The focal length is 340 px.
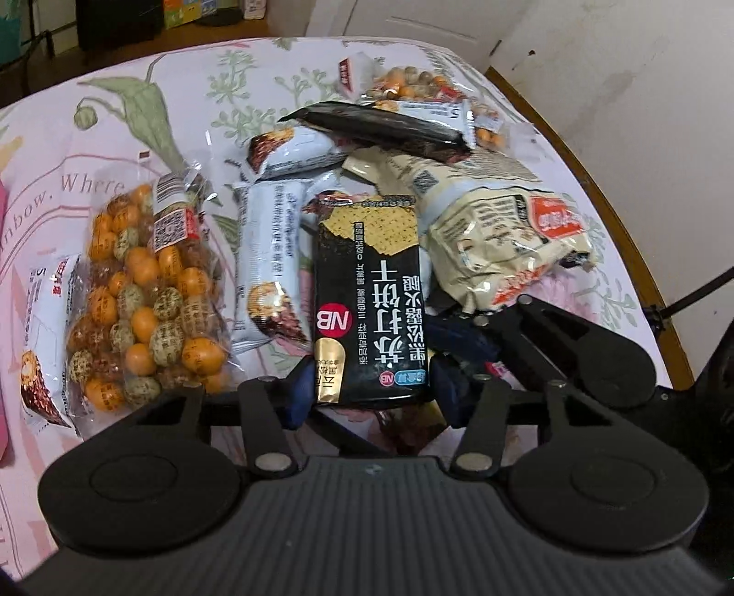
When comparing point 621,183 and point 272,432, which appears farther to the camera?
point 621,183

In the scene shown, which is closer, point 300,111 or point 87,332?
point 87,332

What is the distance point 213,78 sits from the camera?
0.255 m

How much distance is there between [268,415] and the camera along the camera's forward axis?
0.258 feet

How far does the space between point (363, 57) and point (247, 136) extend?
0.681 ft

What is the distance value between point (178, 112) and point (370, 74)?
8.15 inches

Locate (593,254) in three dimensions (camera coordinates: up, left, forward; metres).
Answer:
(0.024, -0.187, 0.244)

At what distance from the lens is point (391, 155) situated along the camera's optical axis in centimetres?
22.2

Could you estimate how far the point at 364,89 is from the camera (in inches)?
11.90

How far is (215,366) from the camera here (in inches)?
5.25

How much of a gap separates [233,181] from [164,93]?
0.140m

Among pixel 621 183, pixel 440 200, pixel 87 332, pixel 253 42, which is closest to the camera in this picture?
pixel 87 332

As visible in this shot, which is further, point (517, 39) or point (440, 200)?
point (517, 39)

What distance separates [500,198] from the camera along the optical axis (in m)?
0.206

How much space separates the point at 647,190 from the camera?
3.395ft

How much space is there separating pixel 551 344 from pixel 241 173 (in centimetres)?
21.5

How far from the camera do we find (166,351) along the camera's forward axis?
0.123 m

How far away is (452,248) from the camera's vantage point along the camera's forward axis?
7.57 inches

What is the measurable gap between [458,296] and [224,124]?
0.706 feet

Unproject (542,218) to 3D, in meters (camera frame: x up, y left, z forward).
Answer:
(0.046, -0.120, 0.217)

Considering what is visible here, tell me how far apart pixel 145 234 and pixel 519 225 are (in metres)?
0.223

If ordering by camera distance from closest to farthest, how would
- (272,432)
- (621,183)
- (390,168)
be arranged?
1. (272,432)
2. (390,168)
3. (621,183)

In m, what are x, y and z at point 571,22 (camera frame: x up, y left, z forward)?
(1.165, -0.894, 0.981)
